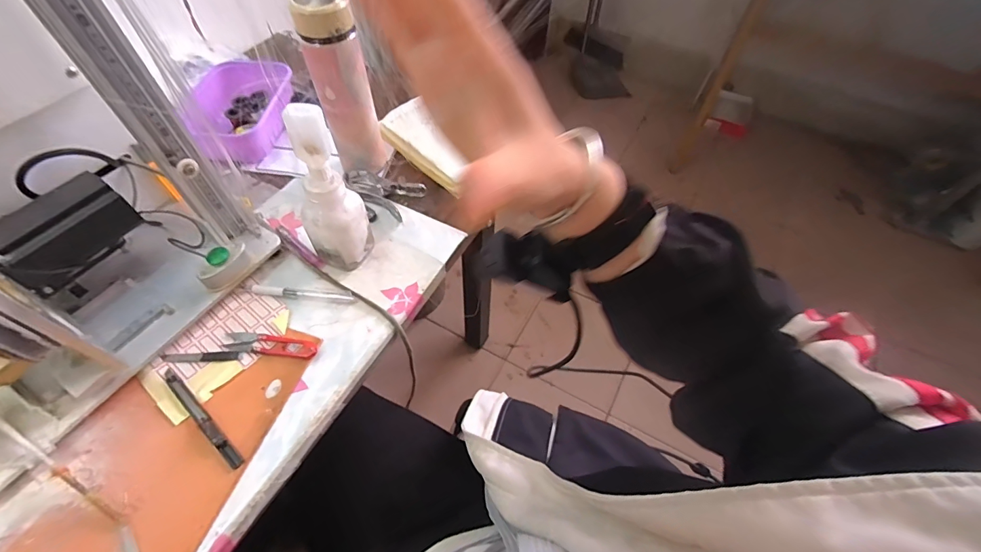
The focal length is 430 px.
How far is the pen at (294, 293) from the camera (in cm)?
50.5
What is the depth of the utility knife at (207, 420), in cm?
42.4
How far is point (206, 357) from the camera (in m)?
0.459
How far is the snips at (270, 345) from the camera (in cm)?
46.4
